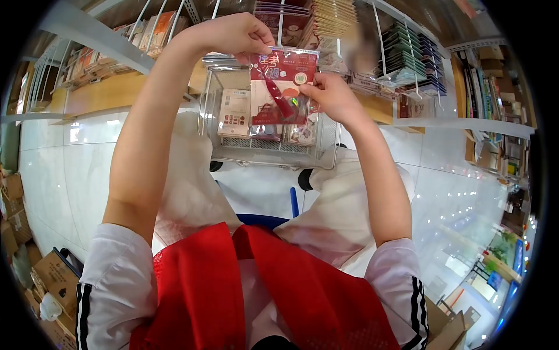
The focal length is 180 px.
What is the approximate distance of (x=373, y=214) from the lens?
0.251 meters

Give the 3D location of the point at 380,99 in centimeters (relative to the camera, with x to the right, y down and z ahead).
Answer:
(47.5, -31.9, 60.9)

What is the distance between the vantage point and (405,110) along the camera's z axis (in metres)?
0.595

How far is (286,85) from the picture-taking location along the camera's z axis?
257 millimetres

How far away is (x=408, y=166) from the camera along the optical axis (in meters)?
0.813

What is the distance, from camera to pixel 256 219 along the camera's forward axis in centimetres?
51.3

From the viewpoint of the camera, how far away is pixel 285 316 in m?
0.148

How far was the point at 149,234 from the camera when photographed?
0.180 metres

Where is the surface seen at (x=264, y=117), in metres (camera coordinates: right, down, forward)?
(-0.009, -0.097, 0.296)

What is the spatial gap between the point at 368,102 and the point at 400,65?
36.3cm

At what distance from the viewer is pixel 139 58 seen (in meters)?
0.211

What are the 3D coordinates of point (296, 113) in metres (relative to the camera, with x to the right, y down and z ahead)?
(0.047, -0.106, 0.294)

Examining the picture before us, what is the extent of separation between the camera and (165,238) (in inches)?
10.49

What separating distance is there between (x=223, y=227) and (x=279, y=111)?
0.205m
